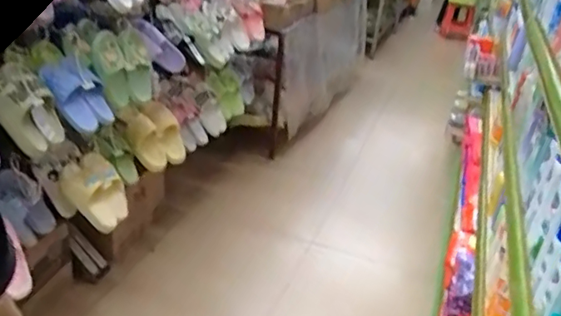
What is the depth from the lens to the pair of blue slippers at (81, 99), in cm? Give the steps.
Edges: (59, 60), (98, 128)
Physical span across the line of sight ≈ 23.0 cm
Apparent span = √((98 - 59)² + (128 - 60)²) = 78 px
Focal length ≈ 540 px
Depth = focal length × physical span / apparent span = 540 × 23.0 / 78 = 159.2 cm
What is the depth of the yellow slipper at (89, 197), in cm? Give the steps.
Edges: (70, 161), (123, 220)
Physical span across the line of sight ≈ 25.0 cm
Apparent span = √((123 - 70)² + (220 - 161)²) = 79 px
Depth = focal length × physical span / apparent span = 540 × 25.0 / 79 = 170.9 cm
